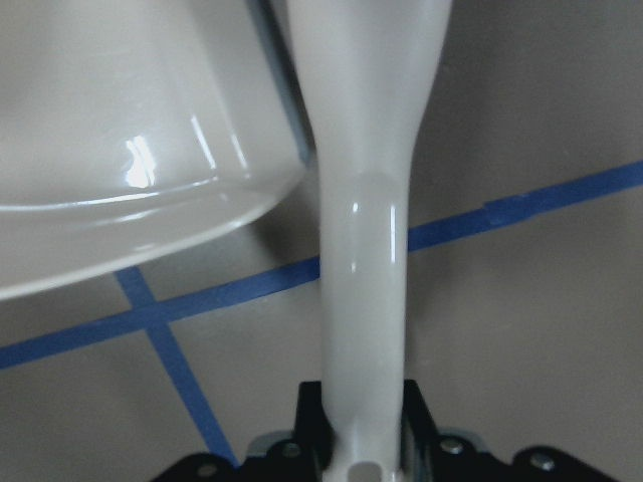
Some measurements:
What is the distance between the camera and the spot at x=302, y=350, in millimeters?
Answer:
About 197 mm from the camera.
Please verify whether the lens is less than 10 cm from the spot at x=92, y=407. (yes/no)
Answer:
No.
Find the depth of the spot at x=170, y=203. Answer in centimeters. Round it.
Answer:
It's about 16 cm away.
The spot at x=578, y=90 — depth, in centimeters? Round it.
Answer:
Approximately 16 cm.
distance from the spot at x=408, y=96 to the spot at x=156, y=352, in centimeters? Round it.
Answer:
~15 cm
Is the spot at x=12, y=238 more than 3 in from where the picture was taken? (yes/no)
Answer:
Yes.
